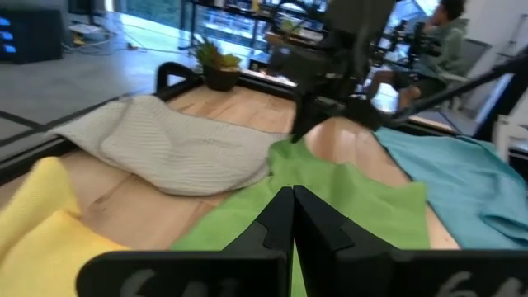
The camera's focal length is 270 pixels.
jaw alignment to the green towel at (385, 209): Right: 6.5in / down: 6.2in.
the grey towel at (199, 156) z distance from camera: 15.5in.
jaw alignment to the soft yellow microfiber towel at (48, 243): Left: 7.8in / down: 3.8in.
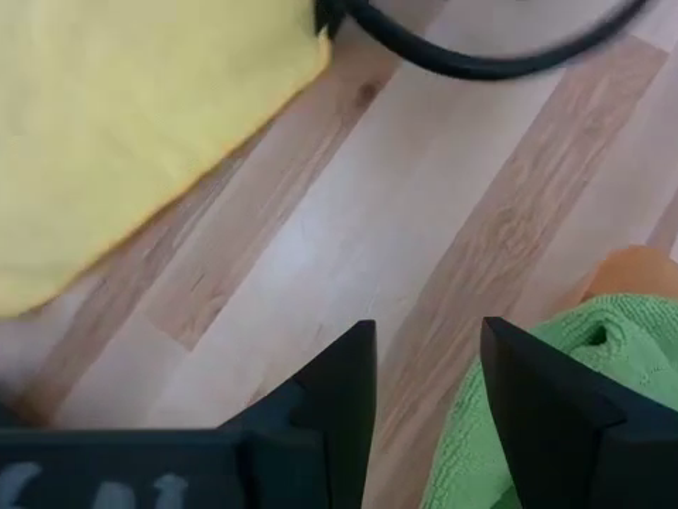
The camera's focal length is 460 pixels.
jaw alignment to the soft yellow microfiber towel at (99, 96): Left: 7.6in / up: 2.1in.
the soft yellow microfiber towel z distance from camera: 11.4in.
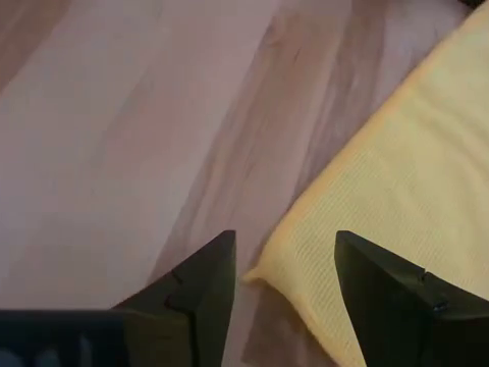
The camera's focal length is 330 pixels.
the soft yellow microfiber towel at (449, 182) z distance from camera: 7.1in.
